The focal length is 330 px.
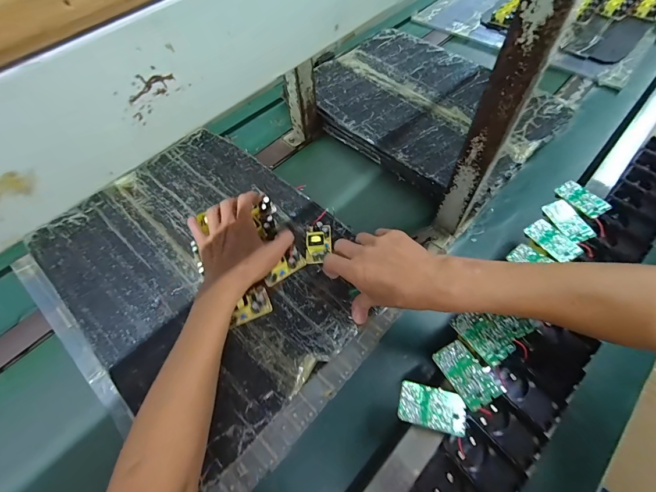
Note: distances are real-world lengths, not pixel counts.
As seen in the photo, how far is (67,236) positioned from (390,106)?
61.0 cm

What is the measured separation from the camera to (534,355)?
0.38 m

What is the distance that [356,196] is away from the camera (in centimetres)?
62.0

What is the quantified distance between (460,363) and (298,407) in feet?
0.67

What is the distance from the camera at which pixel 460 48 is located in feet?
2.79

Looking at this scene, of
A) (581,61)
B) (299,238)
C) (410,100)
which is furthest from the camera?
(581,61)

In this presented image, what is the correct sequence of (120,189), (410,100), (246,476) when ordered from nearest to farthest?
(246,476), (120,189), (410,100)

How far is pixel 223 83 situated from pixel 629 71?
39.73 inches

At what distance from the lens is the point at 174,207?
545mm

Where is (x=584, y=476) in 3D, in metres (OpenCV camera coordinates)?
(0.303, 0.272, 0.388)

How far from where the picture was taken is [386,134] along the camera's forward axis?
1.971ft

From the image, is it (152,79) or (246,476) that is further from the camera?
(246,476)

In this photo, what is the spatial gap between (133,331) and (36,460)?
25.5 centimetres

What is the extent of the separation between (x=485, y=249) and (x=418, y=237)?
0.17 meters

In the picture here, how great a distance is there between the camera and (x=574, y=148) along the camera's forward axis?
647 mm

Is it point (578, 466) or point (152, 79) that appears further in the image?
point (578, 466)

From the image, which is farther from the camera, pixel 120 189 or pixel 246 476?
pixel 120 189

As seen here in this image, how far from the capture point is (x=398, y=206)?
0.58 metres

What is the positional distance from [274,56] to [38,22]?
8.0cm

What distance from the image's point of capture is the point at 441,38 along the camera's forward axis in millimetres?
869

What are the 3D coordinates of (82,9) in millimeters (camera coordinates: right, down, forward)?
(-61, -59, 81)

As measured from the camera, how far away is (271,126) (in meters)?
0.71

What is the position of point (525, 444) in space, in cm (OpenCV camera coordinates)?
(20.3, 20.4, 33.7)
